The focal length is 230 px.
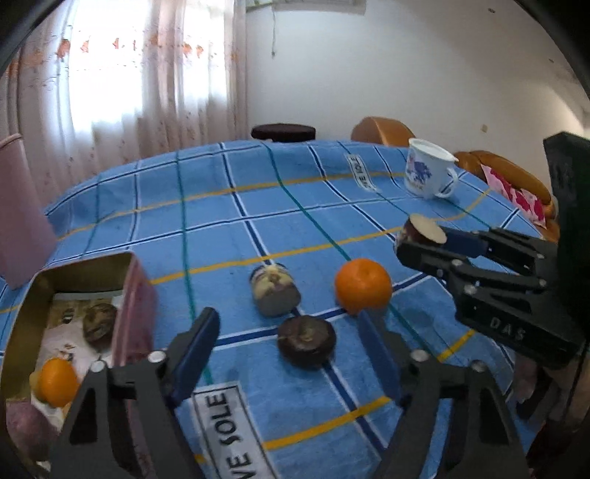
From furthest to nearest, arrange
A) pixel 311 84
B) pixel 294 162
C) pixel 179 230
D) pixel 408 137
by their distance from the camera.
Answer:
1. pixel 311 84
2. pixel 408 137
3. pixel 294 162
4. pixel 179 230

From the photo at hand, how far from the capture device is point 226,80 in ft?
5.099

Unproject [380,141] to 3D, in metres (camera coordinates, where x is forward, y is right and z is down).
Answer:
(1.155, 0.554, -0.665)

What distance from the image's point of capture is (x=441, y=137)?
1.886 meters

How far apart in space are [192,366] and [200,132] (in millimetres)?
1844

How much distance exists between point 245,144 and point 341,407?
38.5cm

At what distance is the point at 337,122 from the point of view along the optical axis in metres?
2.088

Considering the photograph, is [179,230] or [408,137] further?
[408,137]

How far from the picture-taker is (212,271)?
7.96 inches

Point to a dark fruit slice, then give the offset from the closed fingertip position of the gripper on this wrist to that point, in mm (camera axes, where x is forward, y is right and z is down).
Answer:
[305, 340], offset (-3, 11, 18)

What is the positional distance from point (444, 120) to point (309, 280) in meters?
2.770

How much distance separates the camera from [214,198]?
310 millimetres

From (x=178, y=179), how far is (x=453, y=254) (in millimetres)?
359

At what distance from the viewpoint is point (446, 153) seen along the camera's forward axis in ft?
1.074

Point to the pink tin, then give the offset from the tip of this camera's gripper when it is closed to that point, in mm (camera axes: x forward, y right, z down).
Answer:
(133, 294), offset (-1, -109, -4)

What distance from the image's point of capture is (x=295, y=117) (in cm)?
213.0

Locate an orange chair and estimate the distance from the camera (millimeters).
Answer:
(381,131), 1159 millimeters

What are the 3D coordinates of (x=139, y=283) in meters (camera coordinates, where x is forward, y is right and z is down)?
(0.144, -0.113, 0.024)

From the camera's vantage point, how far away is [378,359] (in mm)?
80

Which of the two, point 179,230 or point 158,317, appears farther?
point 179,230
